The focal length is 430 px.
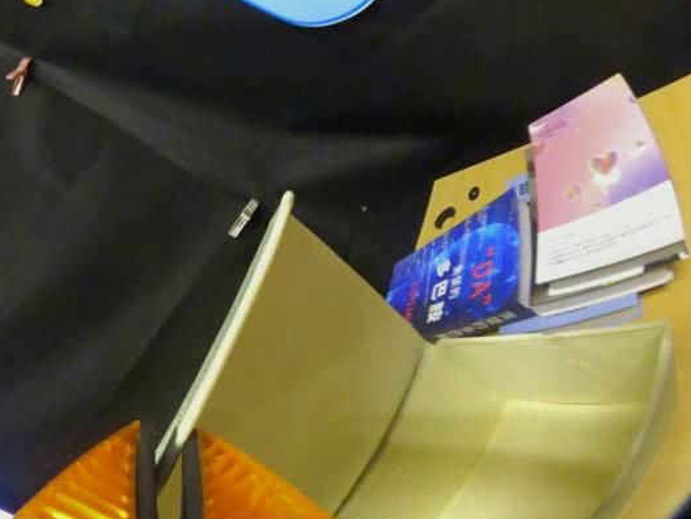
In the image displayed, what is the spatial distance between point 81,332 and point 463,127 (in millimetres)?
873

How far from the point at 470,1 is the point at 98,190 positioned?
0.861 metres

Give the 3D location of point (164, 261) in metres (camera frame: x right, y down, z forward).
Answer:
(-0.387, 0.006, 0.864)

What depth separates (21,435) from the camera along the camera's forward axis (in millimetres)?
639

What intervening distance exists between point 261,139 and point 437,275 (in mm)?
531

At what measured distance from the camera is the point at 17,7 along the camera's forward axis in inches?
23.40

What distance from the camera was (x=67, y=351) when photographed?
73.1cm

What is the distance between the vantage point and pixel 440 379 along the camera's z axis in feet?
1.075

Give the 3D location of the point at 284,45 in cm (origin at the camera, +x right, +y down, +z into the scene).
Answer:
(-6.9, -40.3, 63.1)

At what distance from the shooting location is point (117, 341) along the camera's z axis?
0.781m

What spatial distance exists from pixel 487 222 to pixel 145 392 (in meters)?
0.735

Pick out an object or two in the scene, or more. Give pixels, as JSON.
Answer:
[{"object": "cream storage box", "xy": [541, 442]}]

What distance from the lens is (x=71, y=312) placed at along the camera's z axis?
74.8 cm

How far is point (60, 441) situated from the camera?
2.227 ft

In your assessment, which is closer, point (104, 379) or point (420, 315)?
point (420, 315)

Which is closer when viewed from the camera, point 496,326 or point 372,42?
point 496,326

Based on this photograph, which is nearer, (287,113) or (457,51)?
(457,51)

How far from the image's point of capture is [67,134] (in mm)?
821
